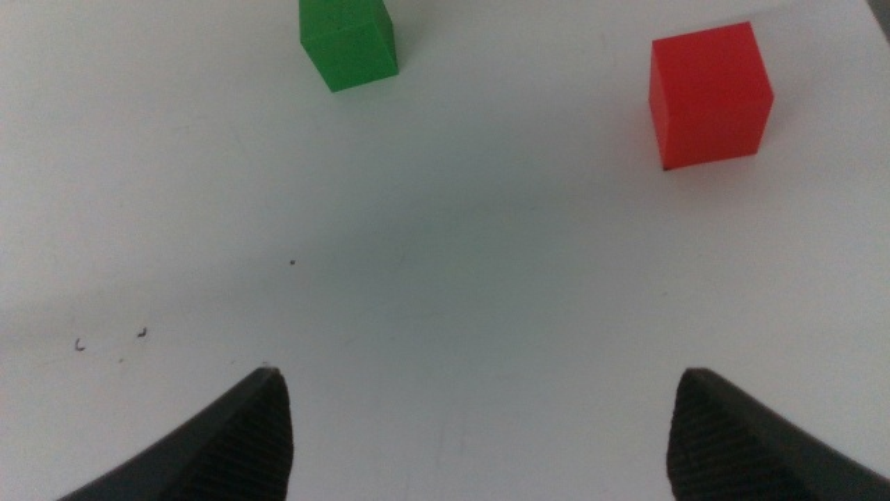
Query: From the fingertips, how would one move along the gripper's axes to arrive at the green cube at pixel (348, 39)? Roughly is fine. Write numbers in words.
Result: left seven centimetres, up six centimetres and forward thirty-two centimetres
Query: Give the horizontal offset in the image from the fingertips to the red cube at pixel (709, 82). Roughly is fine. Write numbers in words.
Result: right thirteen centimetres
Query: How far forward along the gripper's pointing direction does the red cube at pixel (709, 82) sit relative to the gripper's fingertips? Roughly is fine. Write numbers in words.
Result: twenty-three centimetres
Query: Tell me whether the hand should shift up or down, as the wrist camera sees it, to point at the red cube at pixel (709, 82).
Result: up
